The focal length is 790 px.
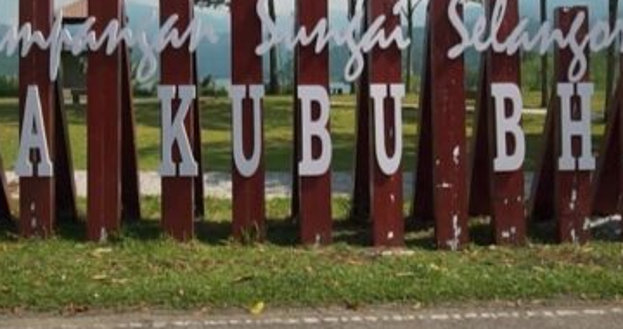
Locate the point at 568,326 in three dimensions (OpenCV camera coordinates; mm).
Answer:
(1629, 1020, 5362)

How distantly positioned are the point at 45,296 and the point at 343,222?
148 inches

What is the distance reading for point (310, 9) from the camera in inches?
290

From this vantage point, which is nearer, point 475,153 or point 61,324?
point 61,324

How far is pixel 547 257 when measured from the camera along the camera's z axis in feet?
23.3

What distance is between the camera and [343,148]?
15.9m

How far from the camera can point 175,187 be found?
7425 millimetres

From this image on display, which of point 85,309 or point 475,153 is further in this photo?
point 475,153

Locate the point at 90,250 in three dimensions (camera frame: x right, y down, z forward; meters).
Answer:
(-1.97, 0.76, 7.02)

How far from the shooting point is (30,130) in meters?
7.30

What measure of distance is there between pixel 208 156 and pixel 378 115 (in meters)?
7.57

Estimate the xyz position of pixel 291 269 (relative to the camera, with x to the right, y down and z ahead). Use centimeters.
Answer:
(-17, 83, 645)

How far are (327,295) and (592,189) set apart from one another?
12.6 feet

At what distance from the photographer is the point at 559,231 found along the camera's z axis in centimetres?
773

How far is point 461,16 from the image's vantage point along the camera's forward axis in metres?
7.29

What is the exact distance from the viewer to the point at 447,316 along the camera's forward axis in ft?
18.1

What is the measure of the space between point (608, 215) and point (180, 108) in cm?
462

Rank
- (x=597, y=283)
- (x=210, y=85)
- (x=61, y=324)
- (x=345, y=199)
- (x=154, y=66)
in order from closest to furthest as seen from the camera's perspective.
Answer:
(x=61, y=324) → (x=597, y=283) → (x=154, y=66) → (x=345, y=199) → (x=210, y=85)

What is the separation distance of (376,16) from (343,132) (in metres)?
11.0

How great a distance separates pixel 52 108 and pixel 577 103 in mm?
4991

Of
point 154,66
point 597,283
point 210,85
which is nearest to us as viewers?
point 597,283

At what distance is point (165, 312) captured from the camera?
543 centimetres

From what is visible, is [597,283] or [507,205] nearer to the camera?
[597,283]
